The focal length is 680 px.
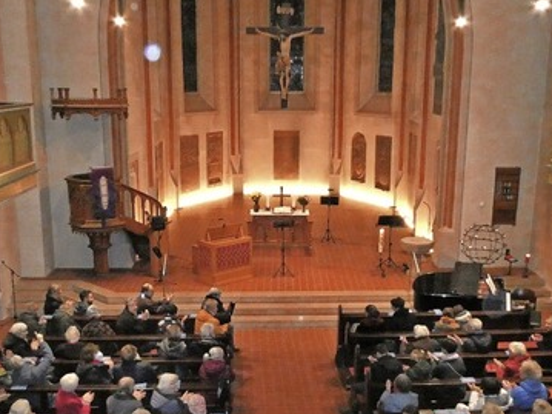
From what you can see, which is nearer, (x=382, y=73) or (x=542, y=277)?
(x=542, y=277)

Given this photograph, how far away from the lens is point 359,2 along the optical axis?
21780mm

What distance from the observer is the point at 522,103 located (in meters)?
14.7

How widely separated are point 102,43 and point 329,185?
36.0 ft

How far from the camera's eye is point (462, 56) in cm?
1477

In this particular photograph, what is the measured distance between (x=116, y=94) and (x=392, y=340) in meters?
8.48

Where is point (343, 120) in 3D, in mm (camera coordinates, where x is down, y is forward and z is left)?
(-2907, 23008, -2283)

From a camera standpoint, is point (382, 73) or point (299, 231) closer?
point (299, 231)

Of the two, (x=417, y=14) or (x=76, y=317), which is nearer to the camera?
(x=76, y=317)

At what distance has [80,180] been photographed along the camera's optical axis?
1415cm

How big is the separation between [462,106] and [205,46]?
33.0 feet

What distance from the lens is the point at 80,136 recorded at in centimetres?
1497

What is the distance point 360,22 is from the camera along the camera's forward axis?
71.7 ft

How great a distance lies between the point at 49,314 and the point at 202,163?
1205 centimetres

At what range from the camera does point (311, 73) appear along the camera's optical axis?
23385 millimetres

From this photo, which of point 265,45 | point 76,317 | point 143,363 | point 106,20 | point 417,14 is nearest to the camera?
point 143,363

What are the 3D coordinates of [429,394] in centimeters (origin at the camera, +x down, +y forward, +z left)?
(226, 818, -185)

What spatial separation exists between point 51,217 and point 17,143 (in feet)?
12.7

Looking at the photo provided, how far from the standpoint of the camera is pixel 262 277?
48.7 ft

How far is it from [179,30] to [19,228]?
883 cm

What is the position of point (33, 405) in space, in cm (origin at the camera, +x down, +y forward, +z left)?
(248, 852, 304)

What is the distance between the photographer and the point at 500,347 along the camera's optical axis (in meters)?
10.3

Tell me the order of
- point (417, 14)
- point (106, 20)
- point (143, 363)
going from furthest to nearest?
point (417, 14), point (106, 20), point (143, 363)
